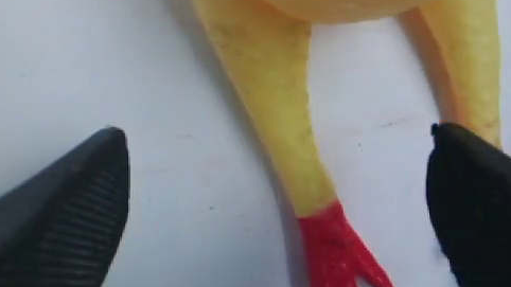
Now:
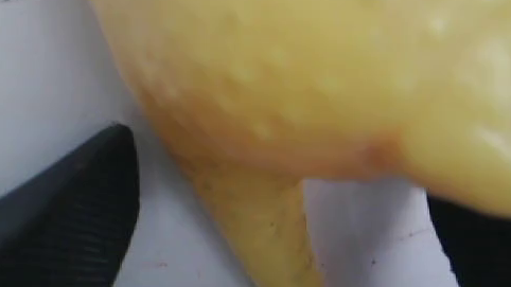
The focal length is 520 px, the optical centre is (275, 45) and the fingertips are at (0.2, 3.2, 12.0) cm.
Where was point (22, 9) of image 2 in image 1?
out of view
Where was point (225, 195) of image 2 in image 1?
[250, 60]
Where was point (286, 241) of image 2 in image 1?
[294, 106]
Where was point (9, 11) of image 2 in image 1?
out of view
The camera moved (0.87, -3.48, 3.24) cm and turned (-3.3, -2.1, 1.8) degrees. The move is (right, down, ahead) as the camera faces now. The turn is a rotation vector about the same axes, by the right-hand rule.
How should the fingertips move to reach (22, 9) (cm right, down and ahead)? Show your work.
Same point in image 1: out of view, so can't triangulate
Estimated depth ≈ 11.8 cm
Right of the camera = (x − centre x) × depth / focal length = (22 − 275) × 11.8 / 520 = -5.7 cm
Down from the camera = (y − centre y) × depth / focal length = (9 − 45) × 11.8 / 520 = -0.8 cm
From the fingertips = (right, down, depth) − fingertips = (-5.7, -0.8, 11.8) − (0.2, 3.2, 12.0) = (-5.9, -4.0, -0.2) cm
Between the fingers? no
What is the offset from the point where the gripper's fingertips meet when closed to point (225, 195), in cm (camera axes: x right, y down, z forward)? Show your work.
Same point in image 1: (250, 60)
Lens distortion: small
Corrected for the turn = (250, 60) rotated by (3.3, 2.1, -1.8) degrees = (269, 31)
Disparity in y = 31 − 195 = -164 px
Pixels from centre = 31 − 45 = -14 px
Depth = (focal length × move down − pixels from centre × move ahead) / disparity = (520 × (-3.48) − (-14) × 3.24) / (-164) = (-1809.6 − (-45.36)) / (-164) = -1764.24 / (-164) = 10.8 cm
Right of the camera = (x − centre x) × depth / focal length = (225 − 275) × 10.8 / 520 = -1.0 cm
Down from the camera = (y − centre y) × depth / focal length = (195 − 45) × 10.8 / 520 = 3.1 cm
From the fingertips = (right, down, depth) − fingertips = (-1.0, 3.1, 10.8) − (0.2, 3.2, 12.0) = (-1.2, -0.1, -1.2) cm
Between the fingers? yes
